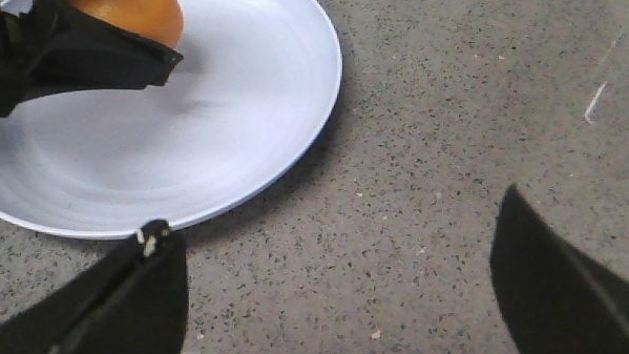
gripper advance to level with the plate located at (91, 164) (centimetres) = 16.2
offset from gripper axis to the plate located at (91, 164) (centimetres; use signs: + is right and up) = (-13.4, -5.9)
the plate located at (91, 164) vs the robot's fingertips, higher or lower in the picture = higher
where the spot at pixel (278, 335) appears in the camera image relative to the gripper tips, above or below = below
